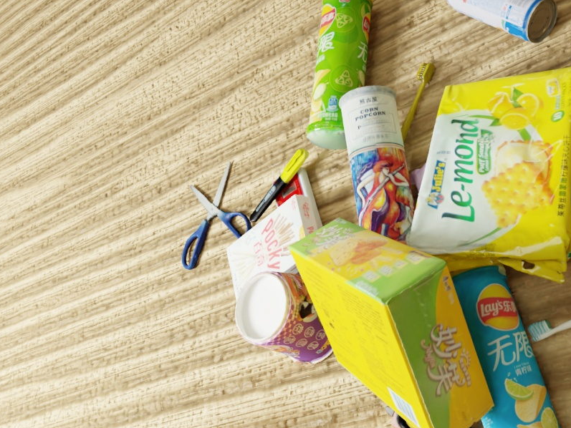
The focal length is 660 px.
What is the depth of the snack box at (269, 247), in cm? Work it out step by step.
Edge pixels: (232, 282), (318, 214)
Real size across the view: about 14.3 cm
Apparent size = sqrt((318 - 232)^2 + (282 - 214)^2) = 110 px
Depth = focal length * real size / apparent size = 660 * 14.3 / 110 = 85.8 cm
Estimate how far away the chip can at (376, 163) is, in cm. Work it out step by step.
Edge pixels: (369, 85), (394, 240)
Real size across the view: about 18.3 cm
Apparent size = sqrt((394 - 369)^2 + (240 - 85)^2) = 157 px
Depth = focal length * real size / apparent size = 660 * 18.3 / 157 = 76.9 cm
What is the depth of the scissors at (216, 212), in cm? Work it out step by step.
Edge pixels: (232, 161), (186, 269)
Real size across the view: about 17.2 cm
Apparent size = sqrt((232 - 186)^2 + (269 - 161)^2) = 117 px
Depth = focal length * real size / apparent size = 660 * 17.2 / 117 = 97.0 cm
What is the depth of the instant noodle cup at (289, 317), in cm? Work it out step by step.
Edge pixels: (234, 318), (319, 319)
Real size across the view: about 10.1 cm
Apparent size = sqrt((319 - 234)^2 + (319 - 318)^2) = 85 px
Depth = focal length * real size / apparent size = 660 * 10.1 / 85 = 78.4 cm
